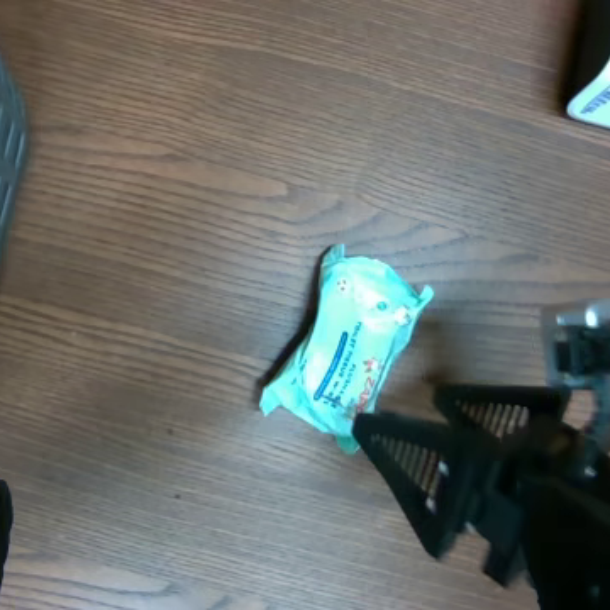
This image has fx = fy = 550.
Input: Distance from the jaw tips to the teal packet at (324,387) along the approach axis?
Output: 22.4 cm
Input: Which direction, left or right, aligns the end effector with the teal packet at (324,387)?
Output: Right
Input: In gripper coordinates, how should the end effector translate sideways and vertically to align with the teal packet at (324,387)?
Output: Right 4.0 cm, then down 12.9 cm
